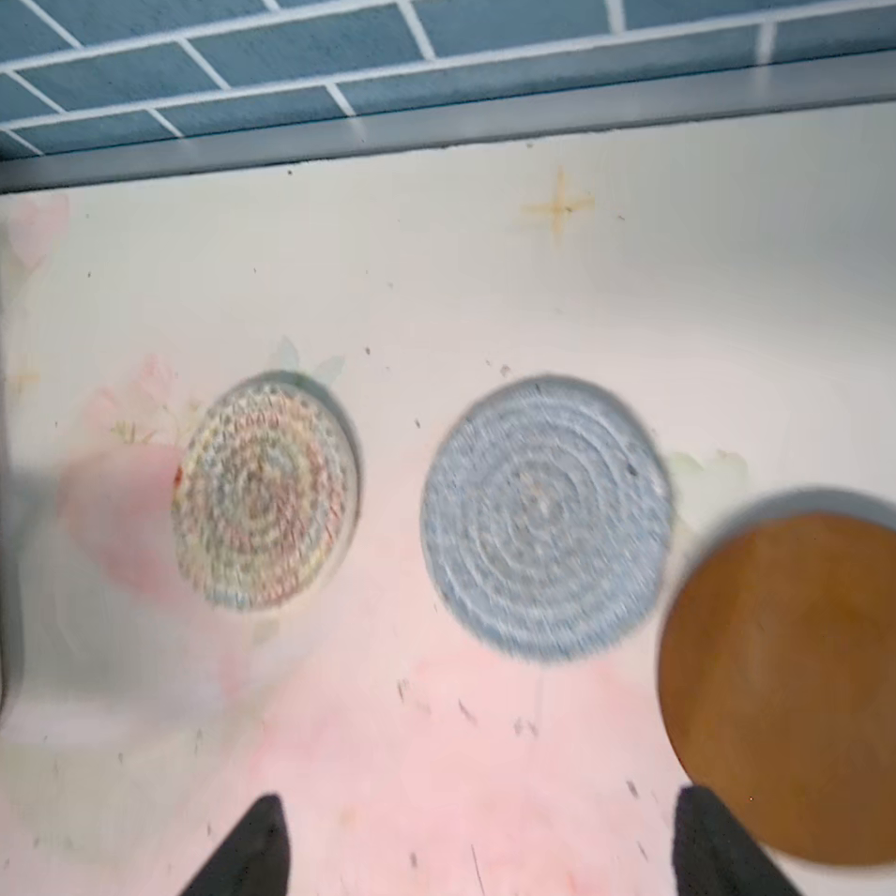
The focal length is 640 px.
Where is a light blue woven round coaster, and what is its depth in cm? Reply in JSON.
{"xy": [544, 495], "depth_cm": 26.8}
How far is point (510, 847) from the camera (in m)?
0.252
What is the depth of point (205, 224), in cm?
35.9
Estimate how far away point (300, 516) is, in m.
0.300
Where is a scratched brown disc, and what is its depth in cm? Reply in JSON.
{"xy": [831, 660], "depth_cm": 22.3}
